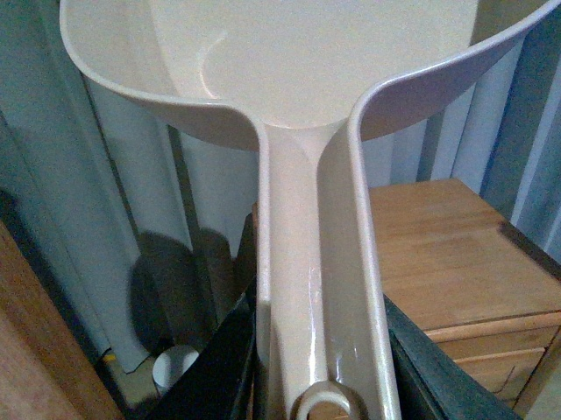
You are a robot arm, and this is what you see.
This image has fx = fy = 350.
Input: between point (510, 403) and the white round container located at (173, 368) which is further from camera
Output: The white round container located at (173, 368)
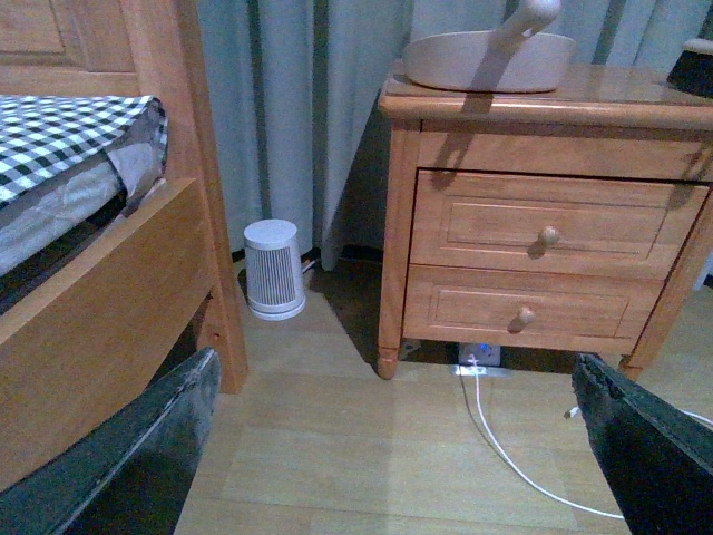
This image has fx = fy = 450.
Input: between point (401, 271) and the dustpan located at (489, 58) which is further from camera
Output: Point (401, 271)
